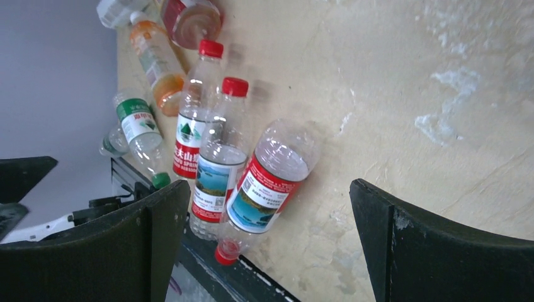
Gripper's trailing side when heading for the orange bottle at (x=149, y=39), camera view: left or right? Answer: right
In the camera's view, would moving the gripper a little to the right bring it sideways nearer to the orange bottle at (x=149, y=39)? Answer: no
Which is safer from a crop that removes the bottom part of the photo, the orange bottle at (x=149, y=39) or the green cap at (x=160, y=178)? Answer: the orange bottle
